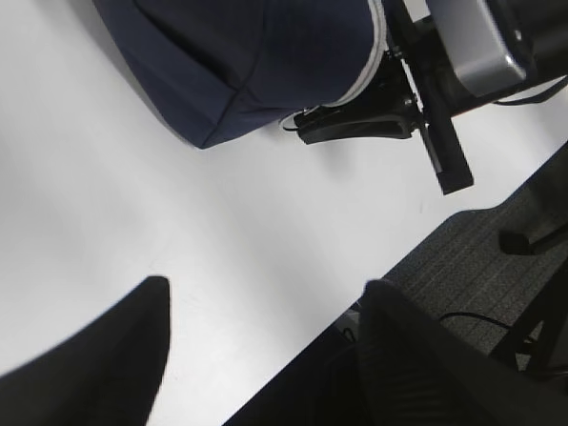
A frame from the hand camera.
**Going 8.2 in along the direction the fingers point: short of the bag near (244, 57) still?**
no

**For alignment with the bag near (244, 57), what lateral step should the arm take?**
1.2 cm left

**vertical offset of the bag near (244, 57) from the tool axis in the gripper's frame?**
6.2 cm up

